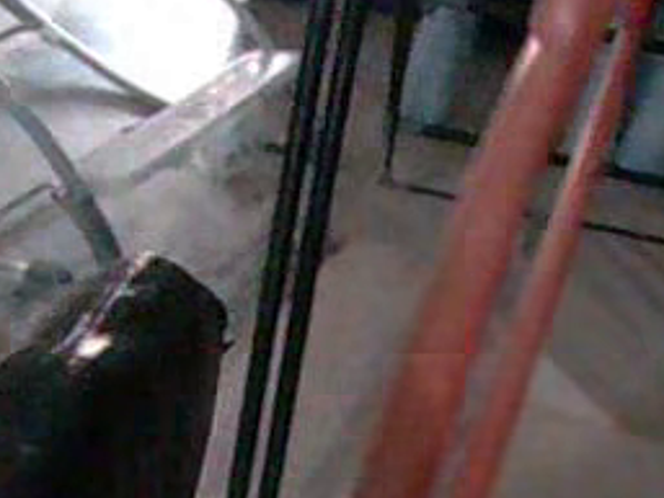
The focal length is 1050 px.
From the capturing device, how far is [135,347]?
8.5 cm

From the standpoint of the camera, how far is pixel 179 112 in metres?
1.11

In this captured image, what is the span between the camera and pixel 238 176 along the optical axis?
1317mm

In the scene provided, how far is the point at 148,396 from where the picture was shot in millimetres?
83

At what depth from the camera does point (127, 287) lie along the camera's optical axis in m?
0.09

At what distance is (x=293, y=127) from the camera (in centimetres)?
71.7

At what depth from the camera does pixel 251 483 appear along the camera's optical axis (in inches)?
32.99

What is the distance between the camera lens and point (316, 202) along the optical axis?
74.0 cm

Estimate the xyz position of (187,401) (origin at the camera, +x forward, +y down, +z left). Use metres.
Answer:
(0.093, 0.013, 0.012)

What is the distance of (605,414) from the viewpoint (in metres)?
1.07
